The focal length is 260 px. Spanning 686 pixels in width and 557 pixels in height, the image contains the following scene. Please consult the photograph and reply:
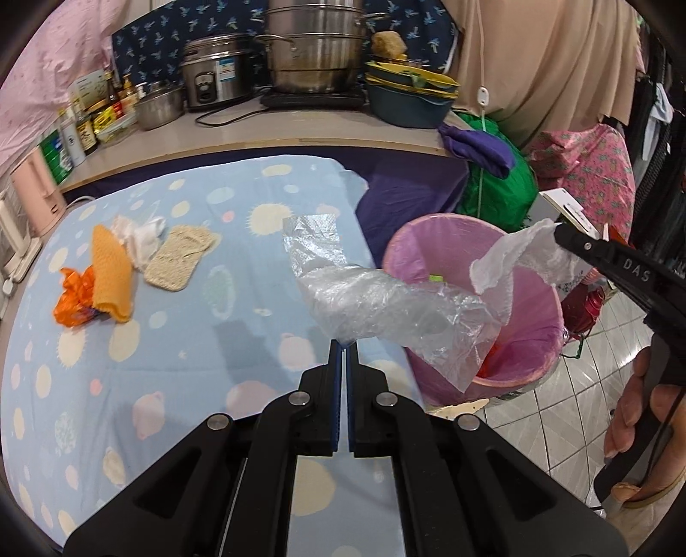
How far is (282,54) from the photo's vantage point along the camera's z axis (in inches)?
18.51

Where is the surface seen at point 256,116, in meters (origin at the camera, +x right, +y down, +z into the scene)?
(-0.226, -0.417, 0.562)

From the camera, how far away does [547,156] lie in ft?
2.24

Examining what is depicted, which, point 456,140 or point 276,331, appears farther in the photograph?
point 456,140

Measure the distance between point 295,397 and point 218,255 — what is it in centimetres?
27.3

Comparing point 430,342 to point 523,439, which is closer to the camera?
point 430,342

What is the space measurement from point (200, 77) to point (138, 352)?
779 millimetres

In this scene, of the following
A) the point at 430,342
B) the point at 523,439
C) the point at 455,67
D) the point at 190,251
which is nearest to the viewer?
the point at 430,342

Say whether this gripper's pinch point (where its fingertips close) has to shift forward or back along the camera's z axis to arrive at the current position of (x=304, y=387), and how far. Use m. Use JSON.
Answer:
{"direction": "back", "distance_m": 0.043}

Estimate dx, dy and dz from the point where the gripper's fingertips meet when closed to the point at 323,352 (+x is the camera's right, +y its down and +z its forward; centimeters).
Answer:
(-1.9, 3.5, 11.0)

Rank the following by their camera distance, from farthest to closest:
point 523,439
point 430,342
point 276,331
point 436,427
point 523,439, point 276,331, point 430,342, point 436,427

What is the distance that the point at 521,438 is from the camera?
764mm

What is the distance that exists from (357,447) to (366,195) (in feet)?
2.21

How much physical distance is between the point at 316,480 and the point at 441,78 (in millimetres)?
845

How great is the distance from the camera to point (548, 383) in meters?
0.92

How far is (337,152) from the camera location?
1.737 ft

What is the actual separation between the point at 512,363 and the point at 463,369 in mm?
205

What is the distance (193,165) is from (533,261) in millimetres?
606

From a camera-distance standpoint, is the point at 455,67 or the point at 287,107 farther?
the point at 455,67

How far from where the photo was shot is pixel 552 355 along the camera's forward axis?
209 millimetres

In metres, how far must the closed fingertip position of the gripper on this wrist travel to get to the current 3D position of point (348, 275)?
0.04

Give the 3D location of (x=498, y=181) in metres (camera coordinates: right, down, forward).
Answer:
(0.452, -0.283, 0.639)

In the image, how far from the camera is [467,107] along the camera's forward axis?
2.478 ft

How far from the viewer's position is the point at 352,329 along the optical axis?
12.4 centimetres

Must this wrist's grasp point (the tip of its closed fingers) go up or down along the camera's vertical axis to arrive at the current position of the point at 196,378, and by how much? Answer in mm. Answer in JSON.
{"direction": "down", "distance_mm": 60}

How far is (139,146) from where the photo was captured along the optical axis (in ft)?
1.64

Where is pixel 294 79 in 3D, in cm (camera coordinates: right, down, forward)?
(-13.0, -52.4, 54.2)
